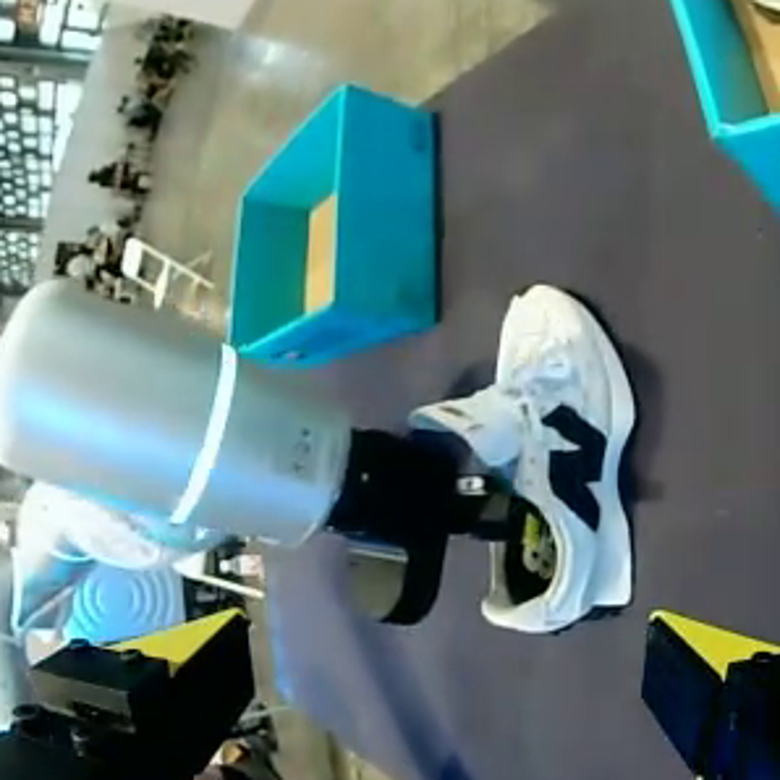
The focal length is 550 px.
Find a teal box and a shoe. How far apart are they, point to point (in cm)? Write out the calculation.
Teal box: at (365, 150), depth ≈ 58.5 cm
Shoe: at (550, 425), depth ≈ 41.9 cm
Gap across the image ≈ 36.6 cm
Depth gap = 58.5 - 41.9 = 16.6 cm
Total distance = √(gap across the image² + depth gap²) = √(36.6² + 16.6²) = 40.2 cm
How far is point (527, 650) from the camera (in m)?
0.521
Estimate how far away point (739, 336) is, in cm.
36.8
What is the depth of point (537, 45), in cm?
52.0
